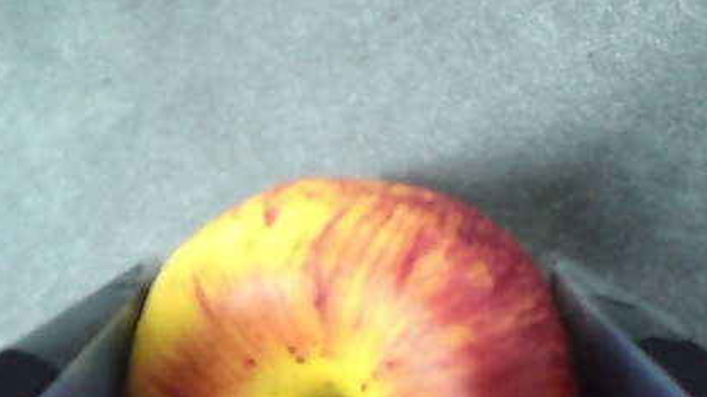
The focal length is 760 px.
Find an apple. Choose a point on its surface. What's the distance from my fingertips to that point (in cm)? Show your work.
Where the fingertips would meet: at (355, 279), depth ≈ 13.4 cm
Apple: at (345, 329), depth ≈ 9.4 cm
Ahead = object depth - fingertip depth = 9.4 - 13.4 = -4.0 cm
Right of the fingertips ≈ -0.1 cm
Down from the fingertips ≈ -0.1 cm
Total distance = √(ahead² + right² + down²) = √((-4.0)² + (-0.1)² + (-0.1)²) = 4.0 cm
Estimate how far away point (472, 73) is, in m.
0.166
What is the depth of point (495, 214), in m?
0.161
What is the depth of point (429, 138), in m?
0.164
